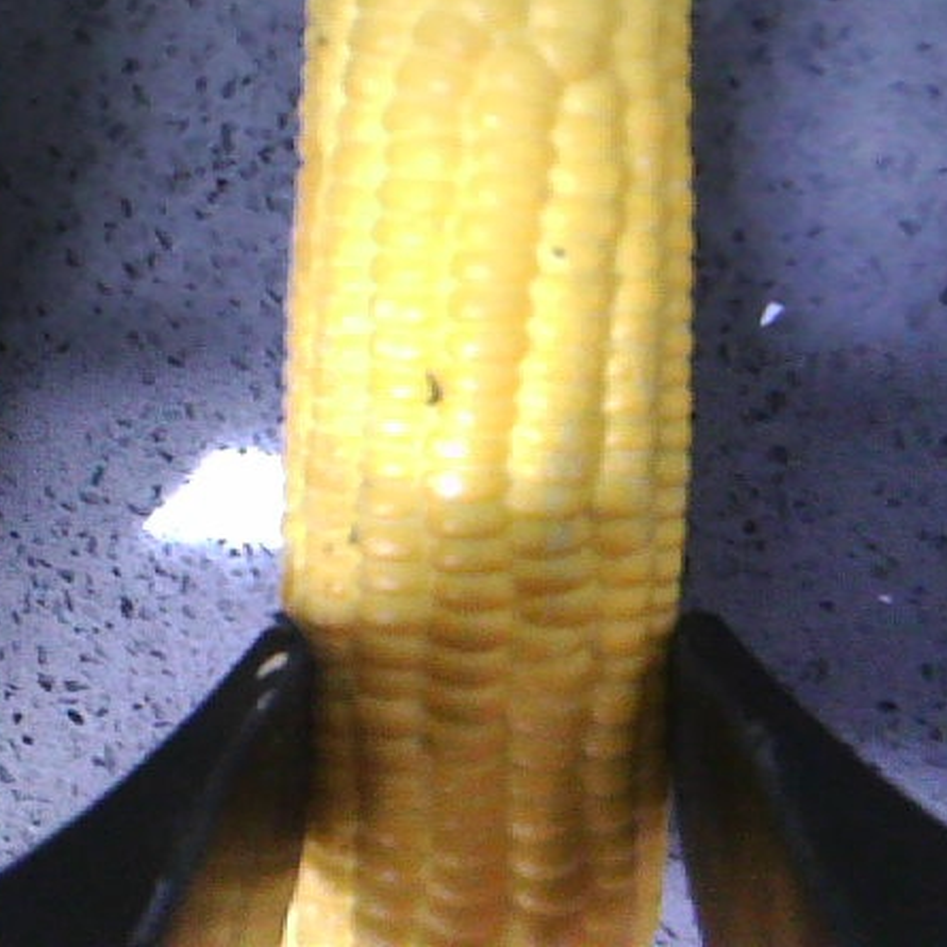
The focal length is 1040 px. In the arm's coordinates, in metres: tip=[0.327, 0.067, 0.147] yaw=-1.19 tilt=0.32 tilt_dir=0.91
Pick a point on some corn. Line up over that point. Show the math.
Corn: pixel (486, 426)
Going straight down, the gripper lands at: (493, 696)
Offset right in the image ≈ 0.002 m
Offset up in the image ≈ 0.032 m
Image right, in the arm's axes = (cos(yaw), sin(yaw)) = (cos(-1.19), sin(-1.19)) = (0.372, -0.928)
Image up, in the arm's axes = (-sin(yaw), cos(yaw)) = (0.928, 0.372)
Move = offset right × image right + offset up × image up = 0.002 × (0.372, -0.928) + 0.032 × (0.928, 0.372) = (0.030, 0.010) m
Target = tip + move = (0.327, 0.067) + (0.030, 0.010) = (0.357, 0.077) m
Distance to move = √(0.030² + 0.010²) = 0.032 m
Lined up to begin with (within 0.02 m)? 0.032 ≥ 0.02, so no
